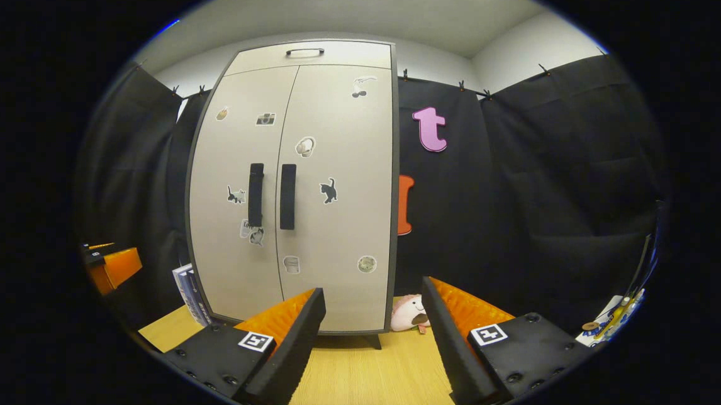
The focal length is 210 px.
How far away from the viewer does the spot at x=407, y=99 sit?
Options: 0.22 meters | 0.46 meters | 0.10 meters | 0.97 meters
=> 0.97 meters
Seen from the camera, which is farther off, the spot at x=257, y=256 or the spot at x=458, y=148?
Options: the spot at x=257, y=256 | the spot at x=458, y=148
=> the spot at x=458, y=148
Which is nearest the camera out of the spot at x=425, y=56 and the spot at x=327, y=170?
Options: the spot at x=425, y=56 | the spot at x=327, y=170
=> the spot at x=327, y=170
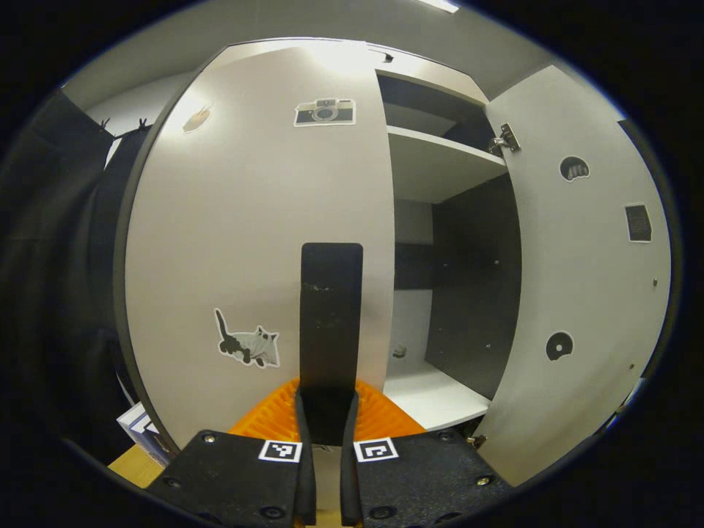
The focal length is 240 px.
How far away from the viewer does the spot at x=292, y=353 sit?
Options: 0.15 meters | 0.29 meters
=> 0.15 meters
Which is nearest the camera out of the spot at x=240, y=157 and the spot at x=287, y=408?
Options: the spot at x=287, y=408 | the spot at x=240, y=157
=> the spot at x=287, y=408
